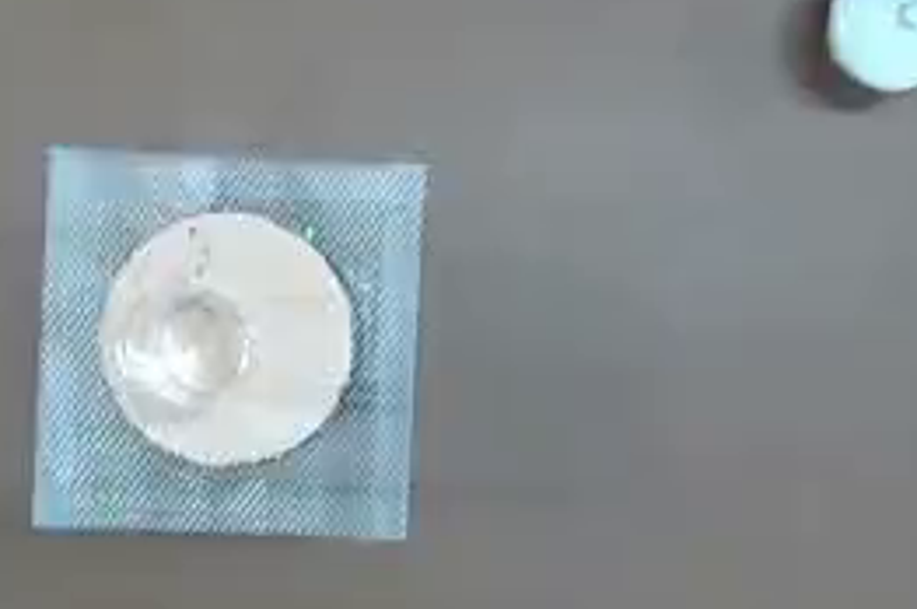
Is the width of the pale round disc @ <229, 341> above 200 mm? nope
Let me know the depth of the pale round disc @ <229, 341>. 0.44 m from the camera.
